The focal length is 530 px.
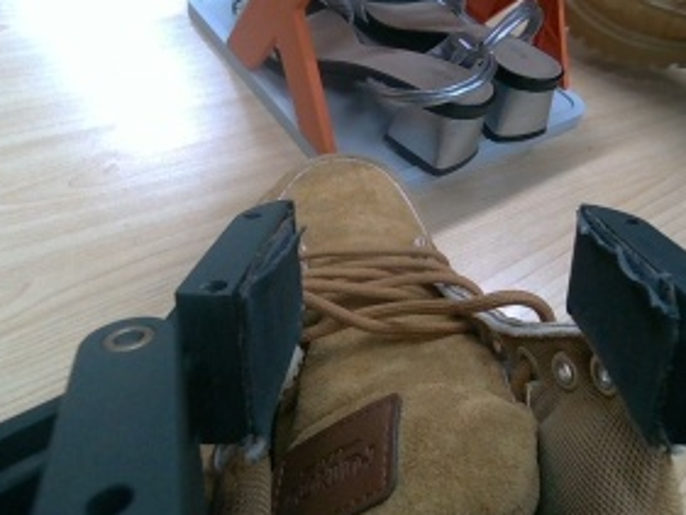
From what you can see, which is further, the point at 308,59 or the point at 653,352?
the point at 308,59

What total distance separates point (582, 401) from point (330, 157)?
0.577ft

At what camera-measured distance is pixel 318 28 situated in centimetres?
40.6

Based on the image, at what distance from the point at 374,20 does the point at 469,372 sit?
14.40 inches

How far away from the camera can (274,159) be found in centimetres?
34.5

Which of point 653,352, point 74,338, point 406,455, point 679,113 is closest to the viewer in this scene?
point 653,352

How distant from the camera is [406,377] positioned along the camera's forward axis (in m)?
0.144

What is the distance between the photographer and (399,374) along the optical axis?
0.146 meters

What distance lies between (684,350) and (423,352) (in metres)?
0.089

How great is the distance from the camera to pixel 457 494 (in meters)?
0.099

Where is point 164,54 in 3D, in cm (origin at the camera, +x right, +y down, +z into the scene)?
(-12.8, -14.7, 39.8)

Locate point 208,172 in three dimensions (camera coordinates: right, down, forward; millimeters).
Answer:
(-80, -52, 331)

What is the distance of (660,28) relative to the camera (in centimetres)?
42.2

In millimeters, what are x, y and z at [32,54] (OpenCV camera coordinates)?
(-206, -136, 377)

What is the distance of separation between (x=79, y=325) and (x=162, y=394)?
0.218 meters

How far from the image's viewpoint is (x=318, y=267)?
0.608ft

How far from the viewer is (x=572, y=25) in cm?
47.6

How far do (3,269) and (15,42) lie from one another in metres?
0.196

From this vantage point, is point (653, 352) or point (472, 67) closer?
point (653, 352)

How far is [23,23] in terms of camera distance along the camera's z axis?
1.308 ft

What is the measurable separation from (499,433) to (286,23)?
0.272 metres

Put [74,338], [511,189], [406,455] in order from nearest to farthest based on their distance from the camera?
[406,455], [74,338], [511,189]

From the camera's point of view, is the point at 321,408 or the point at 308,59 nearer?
the point at 321,408
